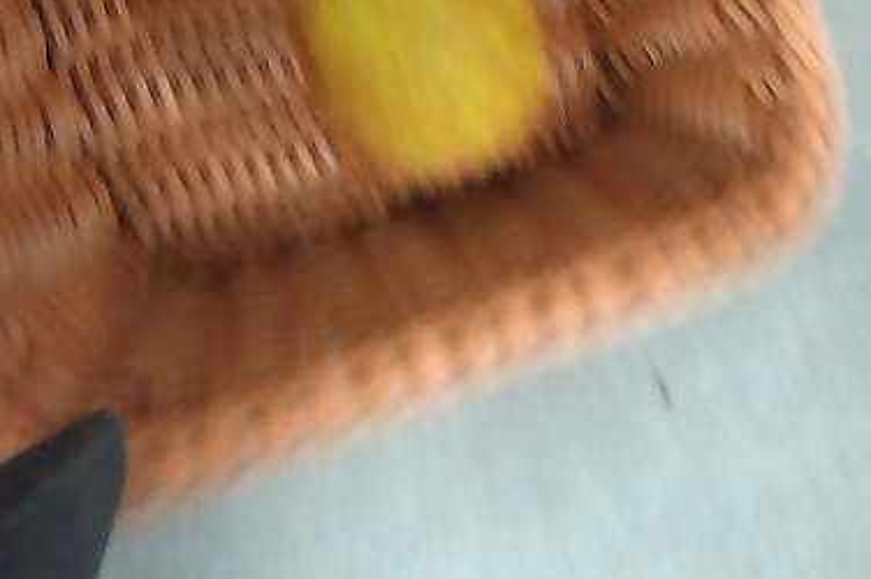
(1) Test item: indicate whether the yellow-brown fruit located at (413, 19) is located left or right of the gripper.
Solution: left
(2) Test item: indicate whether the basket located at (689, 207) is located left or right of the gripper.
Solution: right
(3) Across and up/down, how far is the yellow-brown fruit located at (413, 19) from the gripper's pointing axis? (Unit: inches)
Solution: 0.9 inches left, then 1.0 inches up
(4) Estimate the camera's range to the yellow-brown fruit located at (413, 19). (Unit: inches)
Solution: 8.8 inches
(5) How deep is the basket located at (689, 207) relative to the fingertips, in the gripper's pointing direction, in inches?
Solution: 4.3 inches
